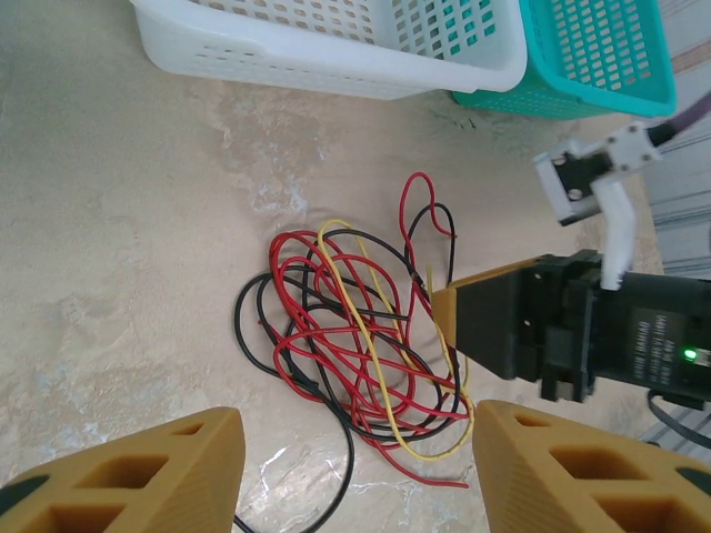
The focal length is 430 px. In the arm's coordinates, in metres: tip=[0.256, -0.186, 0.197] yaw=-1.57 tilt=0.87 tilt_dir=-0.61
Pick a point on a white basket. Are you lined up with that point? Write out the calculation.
White basket: pixel (371, 49)
Going straight down, the gripper lands at: (169, 382)
Offset right in the picture ≈ 0.057 m
Offset up in the picture ≈ 0.166 m
Picture right, in the arm's axes = (cos(yaw), sin(yaw)) = (cos(-1.57), sin(-1.57)) = (0.001, -1.000)
Picture up, in the arm's axes = (-sin(yaw), cos(yaw)) = (1.000, 0.001)
Move = offset right * picture right + offset up * picture up = 0.057 * (0.001, -1.000) + 0.166 * (1.000, 0.001) = (0.166, -0.057) m
New position = tip + move = (0.256, -0.186) + (0.166, -0.057) = (0.422, -0.243) m
Distance to move = sqrt(0.166^2 + (-0.057)^2) = 0.176 m
Lined up (within 0.02 m)? 0.176 >= 0.02, so no
